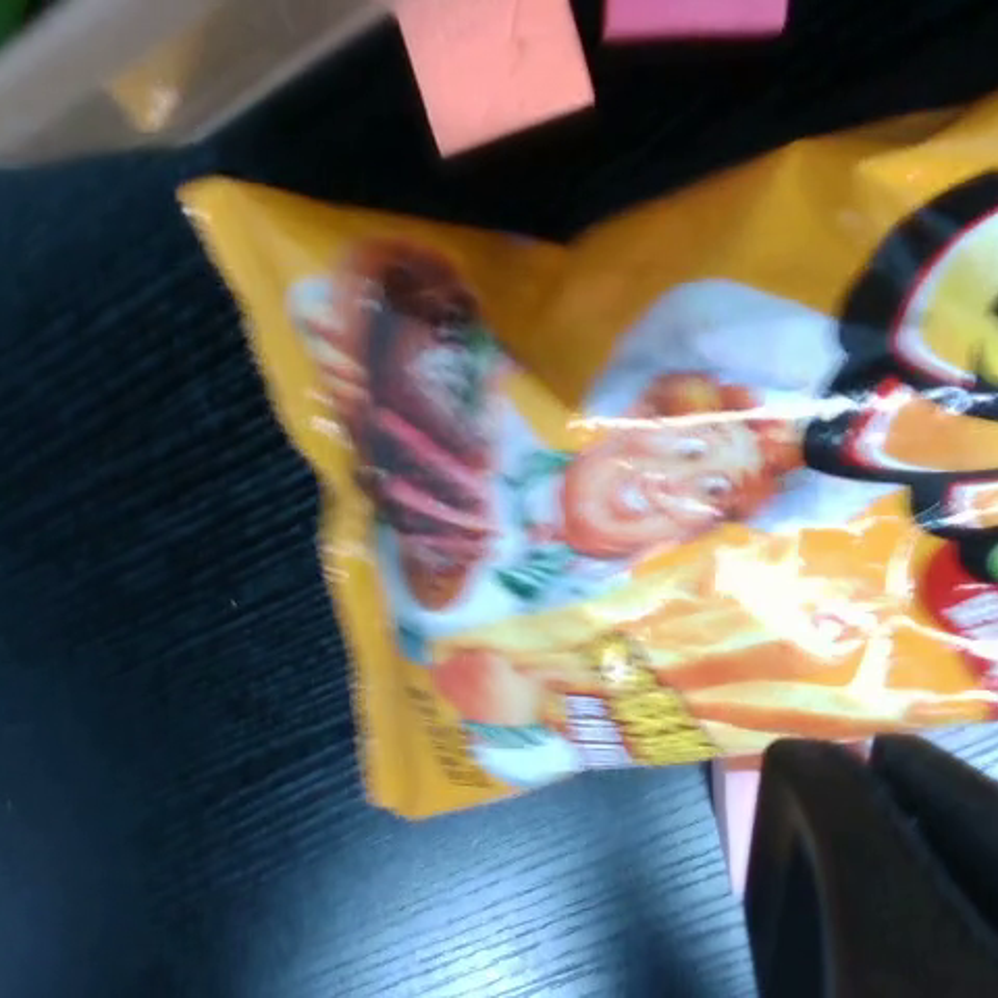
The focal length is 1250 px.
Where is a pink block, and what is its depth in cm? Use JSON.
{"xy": [497, 63], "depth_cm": 28.1}
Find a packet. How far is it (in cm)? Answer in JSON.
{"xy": [678, 479], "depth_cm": 22.2}
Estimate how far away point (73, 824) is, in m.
0.388
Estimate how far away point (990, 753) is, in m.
0.336
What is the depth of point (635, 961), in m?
0.367
